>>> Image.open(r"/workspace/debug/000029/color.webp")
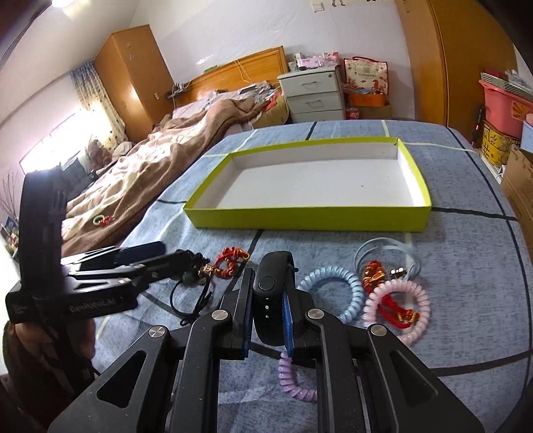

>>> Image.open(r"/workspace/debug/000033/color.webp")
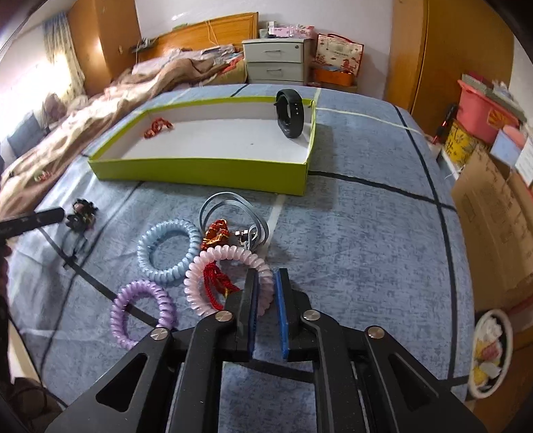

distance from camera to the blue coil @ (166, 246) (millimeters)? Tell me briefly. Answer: Its depth is about 148 mm.
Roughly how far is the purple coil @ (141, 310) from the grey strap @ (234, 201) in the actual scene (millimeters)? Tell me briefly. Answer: Around 109 mm.
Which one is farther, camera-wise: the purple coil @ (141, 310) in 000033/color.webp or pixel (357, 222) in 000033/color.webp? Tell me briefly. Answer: pixel (357, 222) in 000033/color.webp
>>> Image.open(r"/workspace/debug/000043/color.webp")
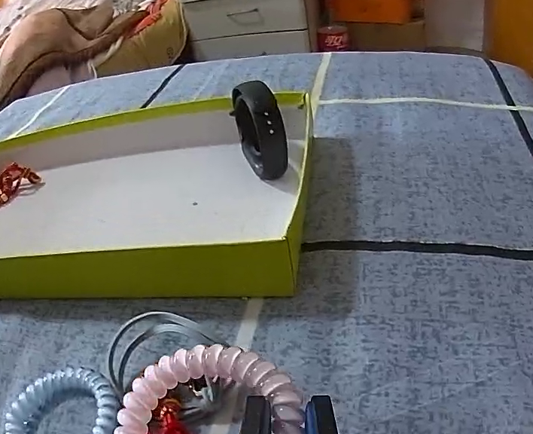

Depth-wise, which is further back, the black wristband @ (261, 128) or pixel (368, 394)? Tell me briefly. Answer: The farther one is the black wristband @ (261, 128).
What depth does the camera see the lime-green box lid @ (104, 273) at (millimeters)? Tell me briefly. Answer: Somewhere near 204 mm.
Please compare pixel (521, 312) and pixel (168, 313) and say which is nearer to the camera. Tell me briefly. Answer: Pixel (521, 312) is in front.
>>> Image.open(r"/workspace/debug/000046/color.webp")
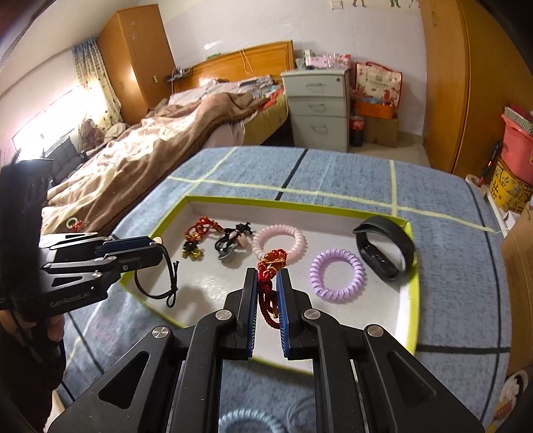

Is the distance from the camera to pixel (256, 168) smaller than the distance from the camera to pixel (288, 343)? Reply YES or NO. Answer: NO
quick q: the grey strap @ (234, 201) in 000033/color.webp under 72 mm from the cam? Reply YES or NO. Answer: NO
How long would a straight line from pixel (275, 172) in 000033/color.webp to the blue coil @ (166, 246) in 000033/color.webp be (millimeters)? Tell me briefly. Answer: Looks like 102 mm.
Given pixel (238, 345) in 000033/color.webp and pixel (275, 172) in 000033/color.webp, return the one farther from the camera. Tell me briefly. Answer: Pixel (275, 172) in 000033/color.webp is the farther one.
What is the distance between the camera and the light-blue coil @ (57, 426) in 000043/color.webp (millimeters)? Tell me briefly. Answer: Its depth is about 164 mm.
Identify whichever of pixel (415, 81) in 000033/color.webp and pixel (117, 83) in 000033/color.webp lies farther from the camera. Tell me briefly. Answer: pixel (117, 83) in 000033/color.webp
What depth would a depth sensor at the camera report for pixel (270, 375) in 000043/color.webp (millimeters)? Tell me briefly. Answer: The camera is 123 mm from pixel (270, 375) in 000043/color.webp.
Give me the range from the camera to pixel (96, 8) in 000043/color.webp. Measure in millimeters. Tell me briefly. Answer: Maybe 1343 mm.
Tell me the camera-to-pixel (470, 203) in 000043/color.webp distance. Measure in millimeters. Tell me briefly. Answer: Maybe 233 mm.
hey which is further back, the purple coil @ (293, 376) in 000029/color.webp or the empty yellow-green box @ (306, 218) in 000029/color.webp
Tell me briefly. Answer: the empty yellow-green box
